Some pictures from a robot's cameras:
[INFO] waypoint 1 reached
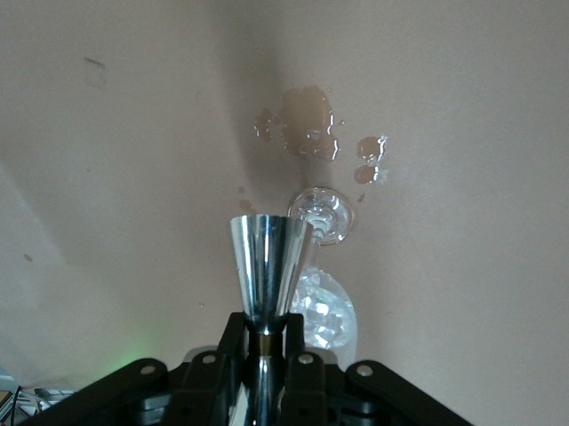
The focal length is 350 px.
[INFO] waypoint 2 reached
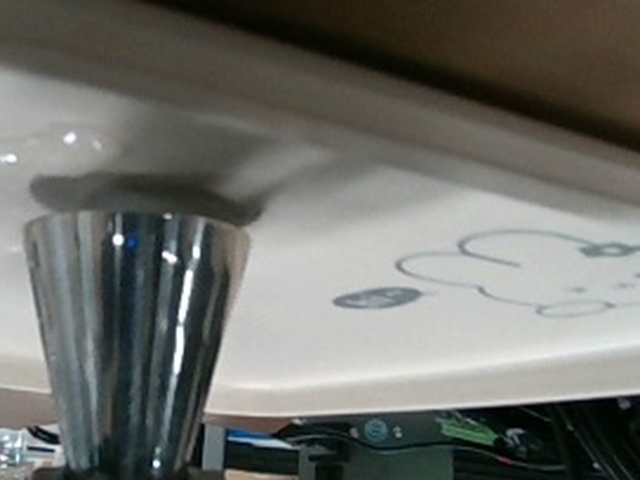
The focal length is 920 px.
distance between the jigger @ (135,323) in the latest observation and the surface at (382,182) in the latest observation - 4.2 cm.
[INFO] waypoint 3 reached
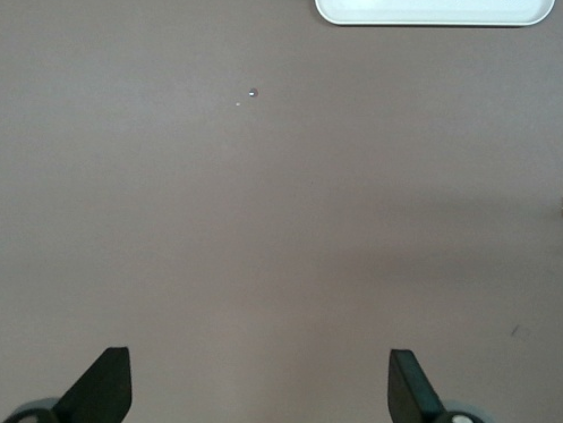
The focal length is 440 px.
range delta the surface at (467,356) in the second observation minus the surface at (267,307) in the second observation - 6.2 cm.
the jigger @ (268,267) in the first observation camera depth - 14.1 cm.
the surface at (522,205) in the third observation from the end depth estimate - 30.9 cm.
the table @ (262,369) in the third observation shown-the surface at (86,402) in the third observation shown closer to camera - The surface at (86,402) in the third observation shown.
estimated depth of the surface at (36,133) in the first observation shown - 35.9 cm.
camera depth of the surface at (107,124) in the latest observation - 61.1 cm.
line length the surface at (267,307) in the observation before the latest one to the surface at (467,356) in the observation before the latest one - 8.7 cm.
